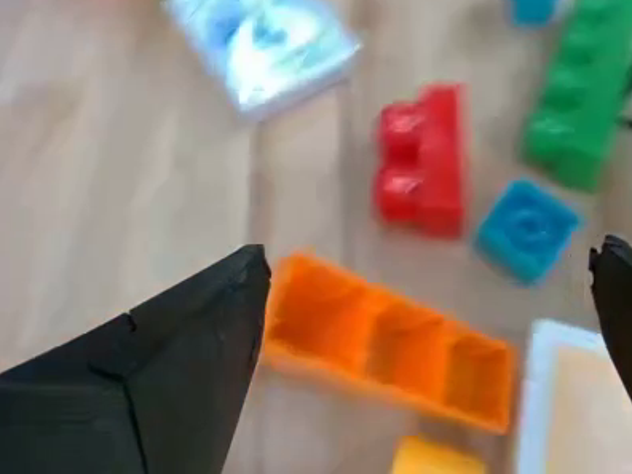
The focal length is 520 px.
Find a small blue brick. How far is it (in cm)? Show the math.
Position in the image: (529, 225)
Opposite edges: (502, 266), (550, 196)
Apparent size = sqrt((550 - 502)^2 + (266 - 196)^2) = 85 px
Physical size: about 3.6 cm
Distance from the camera = focal length * physical size / apparent size = 520 * 3.6 / 85 = 22.0 cm
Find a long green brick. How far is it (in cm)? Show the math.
Position in the image: (575, 117)
Opposite edges: (550, 63), (624, 88)
Apparent size = sqrt((624 - 550)^2 + (88 - 63)^2) = 78 px
Physical size: about 3.7 cm
Distance from the camera = focal length * physical size / apparent size = 520 * 3.7 / 78 = 24.7 cm
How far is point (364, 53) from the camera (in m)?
0.287
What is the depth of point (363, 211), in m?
0.240
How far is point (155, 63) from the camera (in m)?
0.276
